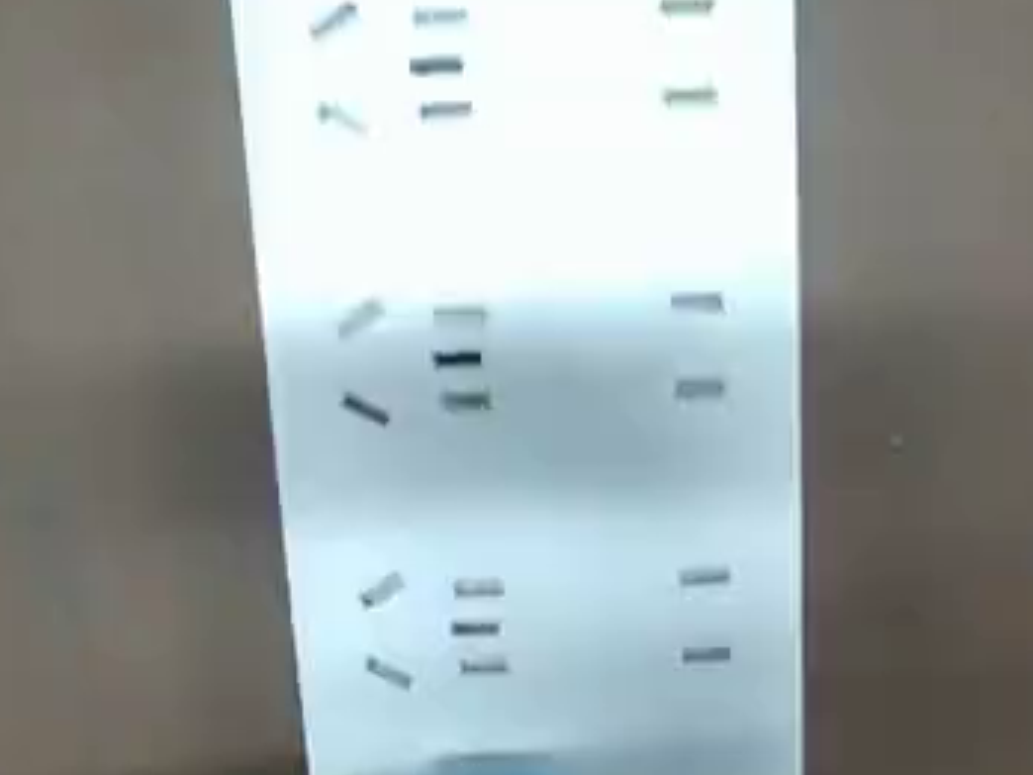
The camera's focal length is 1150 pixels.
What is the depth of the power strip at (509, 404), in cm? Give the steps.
Real size ≈ 7.8 cm
Endpoints: (271, 408), (796, 401)
Size in the image = √((796 - 271)² + (408 - 401)²) = 525 px
Distance from the camera = focal length · real size / size in the image = 1150 · 7.8 / 525 = 17.1 cm
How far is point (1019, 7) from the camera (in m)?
0.18
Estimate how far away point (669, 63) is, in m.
0.16
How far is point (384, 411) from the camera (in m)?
0.17
